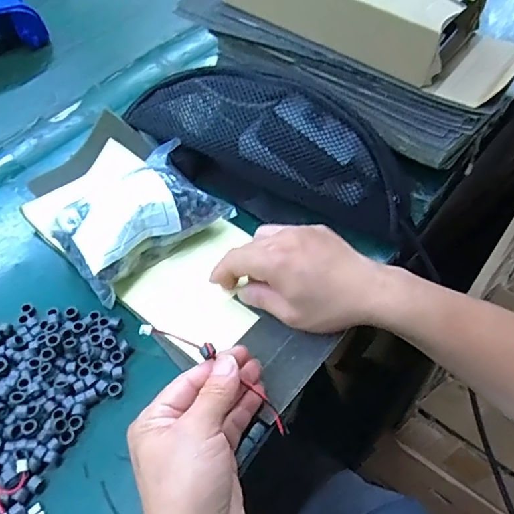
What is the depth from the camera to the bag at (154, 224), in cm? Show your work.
Edge pixels: (101, 304), (233, 205)
Real size across the view ~ 14.4 cm
Size in pixels = sqrt((233 - 101)**2 + (304 - 205)**2) = 165 px
Focal length ~ 490 px
Distance from the camera = focal length * real size / size in pixels = 490 * 14.4 / 165 = 42.8 cm
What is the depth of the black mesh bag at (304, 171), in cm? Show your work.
Edge pixels: (123, 114), (438, 276)
Real size across the view ~ 32.4 cm
Size in pixels = sqrt((438 - 123)**2 + (276 - 114)**2) = 354 px
Distance from the camera = focal length * real size / size in pixels = 490 * 32.4 / 354 = 44.8 cm
